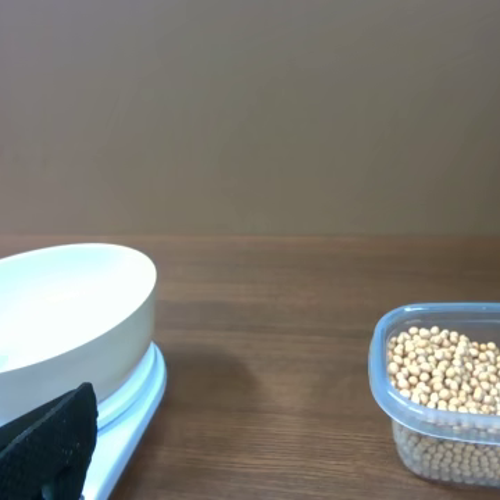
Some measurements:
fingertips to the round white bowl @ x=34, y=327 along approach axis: 9 inches
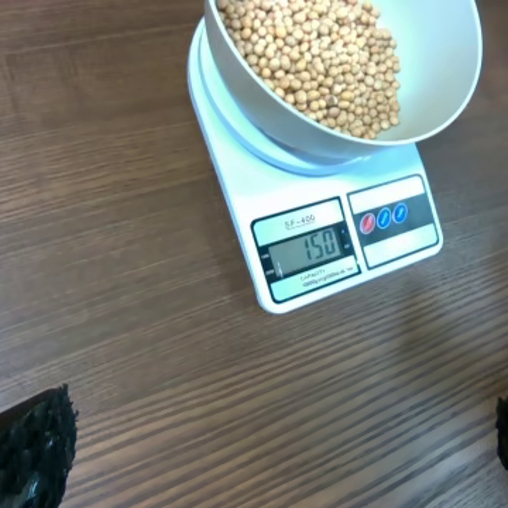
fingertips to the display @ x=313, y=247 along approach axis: 8 inches
